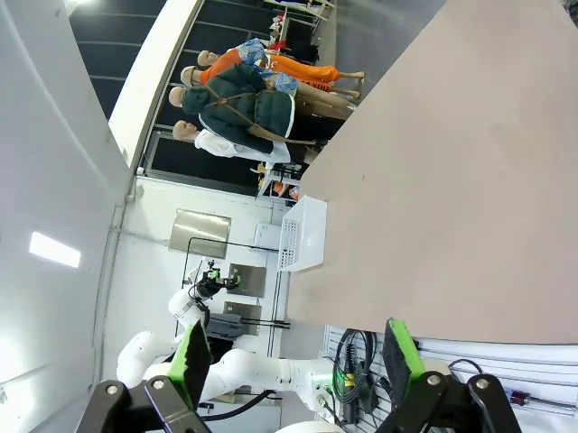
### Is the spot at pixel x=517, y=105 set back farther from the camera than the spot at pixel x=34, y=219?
No

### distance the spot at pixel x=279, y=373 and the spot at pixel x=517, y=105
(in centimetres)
About 95 centimetres

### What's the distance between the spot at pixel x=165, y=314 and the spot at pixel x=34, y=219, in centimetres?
About 229 centimetres

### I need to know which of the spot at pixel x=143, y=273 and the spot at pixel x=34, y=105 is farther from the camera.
The spot at pixel x=143, y=273

